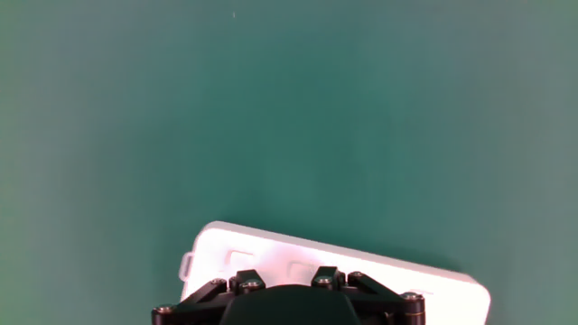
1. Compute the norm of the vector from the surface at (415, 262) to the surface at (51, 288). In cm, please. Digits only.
27.0
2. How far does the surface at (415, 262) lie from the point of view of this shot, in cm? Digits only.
30.9
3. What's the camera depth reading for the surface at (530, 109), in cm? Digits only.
30.3
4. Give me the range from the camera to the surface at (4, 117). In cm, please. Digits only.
29.0
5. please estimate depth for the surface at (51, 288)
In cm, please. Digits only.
30.0
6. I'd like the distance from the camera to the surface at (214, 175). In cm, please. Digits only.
29.8
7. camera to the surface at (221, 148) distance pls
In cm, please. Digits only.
29.7
